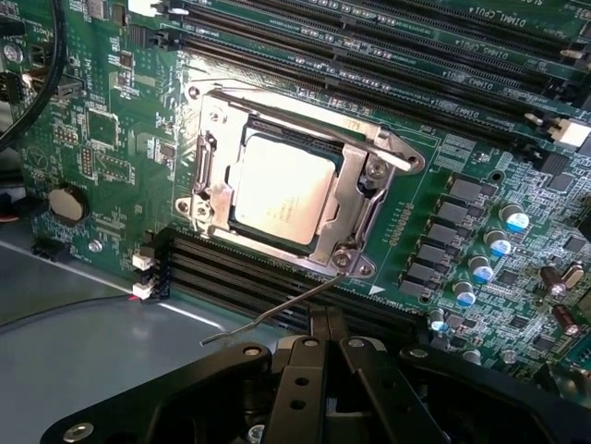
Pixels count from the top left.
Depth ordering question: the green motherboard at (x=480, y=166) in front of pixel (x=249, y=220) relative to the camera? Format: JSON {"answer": true}
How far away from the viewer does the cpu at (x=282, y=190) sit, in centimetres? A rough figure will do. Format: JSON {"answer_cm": 16}
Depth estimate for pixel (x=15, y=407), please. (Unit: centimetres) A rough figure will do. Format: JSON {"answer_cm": 15}
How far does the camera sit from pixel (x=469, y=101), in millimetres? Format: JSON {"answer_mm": 126}
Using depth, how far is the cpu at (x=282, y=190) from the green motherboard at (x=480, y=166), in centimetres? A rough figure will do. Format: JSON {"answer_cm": 8}
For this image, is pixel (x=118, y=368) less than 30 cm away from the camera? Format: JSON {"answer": true}
